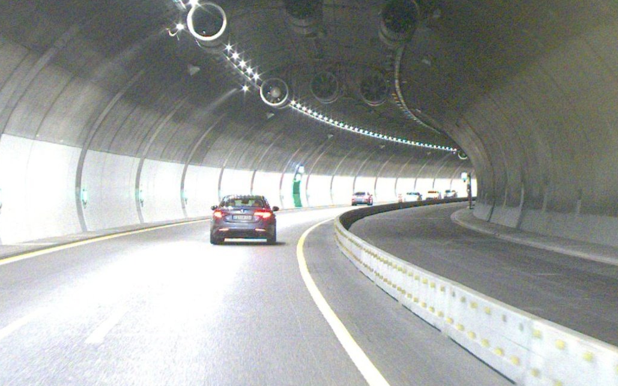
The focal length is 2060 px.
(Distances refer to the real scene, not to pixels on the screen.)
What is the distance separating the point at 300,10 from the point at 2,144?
2544cm

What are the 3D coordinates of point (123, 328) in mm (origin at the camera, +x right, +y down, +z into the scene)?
(-2007, 1458, 22166)

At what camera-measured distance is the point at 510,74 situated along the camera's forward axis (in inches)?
2934

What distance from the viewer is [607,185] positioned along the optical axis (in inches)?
2433

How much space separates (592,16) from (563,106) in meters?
17.7

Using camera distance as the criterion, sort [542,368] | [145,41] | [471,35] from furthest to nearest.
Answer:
[471,35] > [145,41] > [542,368]

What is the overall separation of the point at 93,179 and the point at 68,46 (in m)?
19.9

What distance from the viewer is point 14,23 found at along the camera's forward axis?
1749 inches

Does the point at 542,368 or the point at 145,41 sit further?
the point at 145,41

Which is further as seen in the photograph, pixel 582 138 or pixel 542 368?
pixel 582 138

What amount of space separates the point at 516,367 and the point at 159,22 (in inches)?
1837

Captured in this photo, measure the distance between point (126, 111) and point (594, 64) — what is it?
24.5m

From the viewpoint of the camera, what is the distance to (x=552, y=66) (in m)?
63.1

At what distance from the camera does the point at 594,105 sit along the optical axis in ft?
199

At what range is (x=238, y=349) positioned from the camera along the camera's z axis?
1936 cm

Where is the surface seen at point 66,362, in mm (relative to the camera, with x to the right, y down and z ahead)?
(-2087, 1456, 17659)

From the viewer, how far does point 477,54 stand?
76.7 metres

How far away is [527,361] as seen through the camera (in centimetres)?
1589

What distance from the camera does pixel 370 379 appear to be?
16324mm

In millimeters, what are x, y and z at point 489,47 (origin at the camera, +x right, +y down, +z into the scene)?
(6209, -4977, 71235)

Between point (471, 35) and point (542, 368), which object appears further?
point (471, 35)

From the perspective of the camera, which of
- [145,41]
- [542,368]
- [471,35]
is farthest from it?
[471,35]

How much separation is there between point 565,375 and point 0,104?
36.8 m
